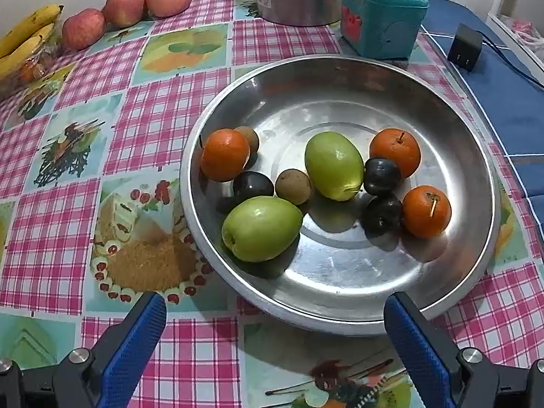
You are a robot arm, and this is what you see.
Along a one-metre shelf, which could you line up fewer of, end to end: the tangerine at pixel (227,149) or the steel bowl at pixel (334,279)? The steel bowl.
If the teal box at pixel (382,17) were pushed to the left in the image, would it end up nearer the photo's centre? Yes.
